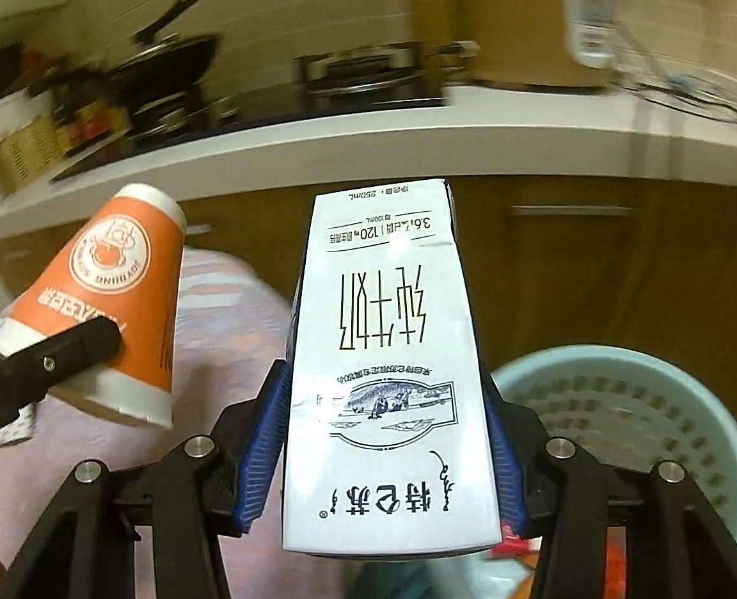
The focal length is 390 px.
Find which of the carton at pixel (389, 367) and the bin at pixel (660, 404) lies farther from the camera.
bin
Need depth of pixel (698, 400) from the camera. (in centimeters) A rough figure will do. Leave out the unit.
24
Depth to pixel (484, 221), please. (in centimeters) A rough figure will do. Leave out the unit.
41
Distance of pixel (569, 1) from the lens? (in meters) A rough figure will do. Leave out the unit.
0.33
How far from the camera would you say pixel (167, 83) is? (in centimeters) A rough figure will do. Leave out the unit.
58
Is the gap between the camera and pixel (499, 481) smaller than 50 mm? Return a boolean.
false
